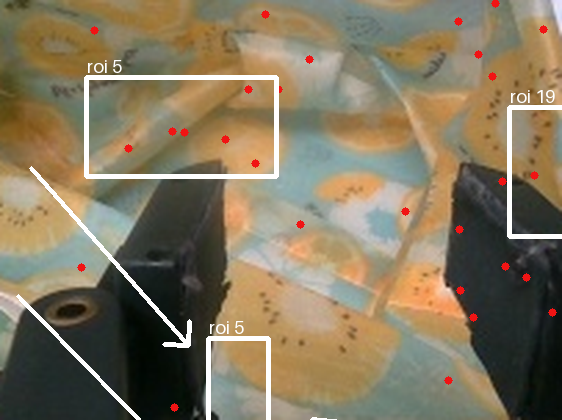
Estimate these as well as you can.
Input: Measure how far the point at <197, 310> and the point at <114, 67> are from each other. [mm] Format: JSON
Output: {"answer_mm": 222}
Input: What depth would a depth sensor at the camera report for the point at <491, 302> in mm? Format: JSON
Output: {"answer_mm": 89}
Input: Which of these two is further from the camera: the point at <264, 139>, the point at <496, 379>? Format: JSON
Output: {"answer": "point at <264, 139>"}
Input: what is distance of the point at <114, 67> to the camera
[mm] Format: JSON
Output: {"answer_mm": 276}
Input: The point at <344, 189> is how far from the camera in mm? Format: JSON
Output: {"answer_mm": 258}
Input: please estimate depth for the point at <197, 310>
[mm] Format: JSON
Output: {"answer_mm": 79}
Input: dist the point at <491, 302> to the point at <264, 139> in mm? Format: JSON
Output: {"answer_mm": 196}
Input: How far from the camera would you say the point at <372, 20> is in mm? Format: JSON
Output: {"answer_mm": 229}
